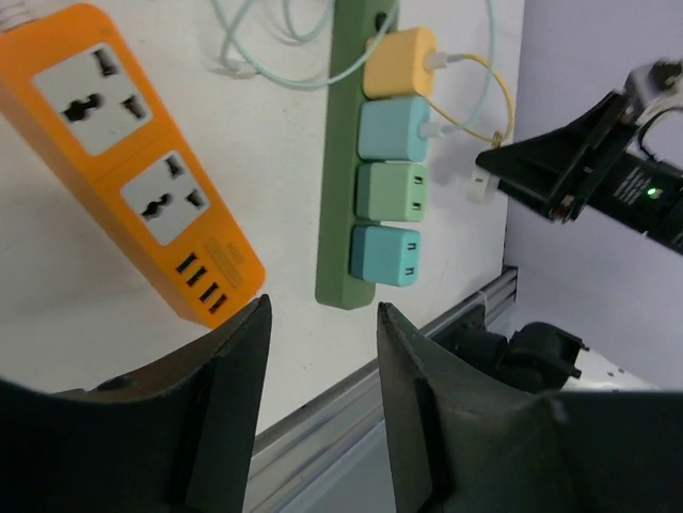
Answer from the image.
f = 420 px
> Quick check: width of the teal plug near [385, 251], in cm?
Looks like 5 cm.
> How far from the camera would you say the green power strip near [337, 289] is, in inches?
Around 13 in.
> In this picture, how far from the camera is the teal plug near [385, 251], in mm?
Looks like 297 mm.
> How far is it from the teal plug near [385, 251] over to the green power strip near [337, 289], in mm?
About 53 mm apart.
